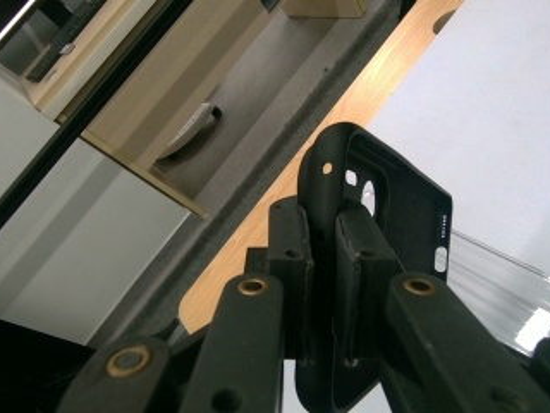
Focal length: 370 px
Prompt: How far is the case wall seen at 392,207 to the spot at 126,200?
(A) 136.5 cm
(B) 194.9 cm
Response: A

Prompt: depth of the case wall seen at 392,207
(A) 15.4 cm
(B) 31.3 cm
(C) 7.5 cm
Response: A

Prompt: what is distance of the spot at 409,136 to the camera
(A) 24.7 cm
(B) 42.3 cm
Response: B

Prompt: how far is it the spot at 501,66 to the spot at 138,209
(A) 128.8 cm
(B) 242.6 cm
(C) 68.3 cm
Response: A

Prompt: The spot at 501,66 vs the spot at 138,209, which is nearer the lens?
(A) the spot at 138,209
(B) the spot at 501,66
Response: B

